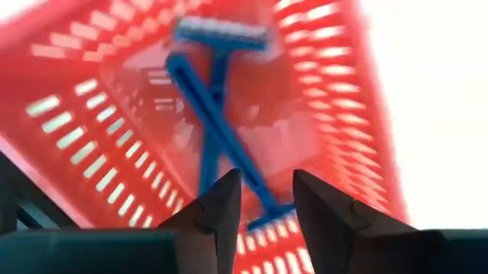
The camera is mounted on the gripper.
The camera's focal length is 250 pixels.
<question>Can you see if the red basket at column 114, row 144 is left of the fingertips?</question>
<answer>yes</answer>
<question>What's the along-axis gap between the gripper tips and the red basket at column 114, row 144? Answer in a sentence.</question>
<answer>The red basket at column 114, row 144 is 1.6 centimetres ahead.</answer>
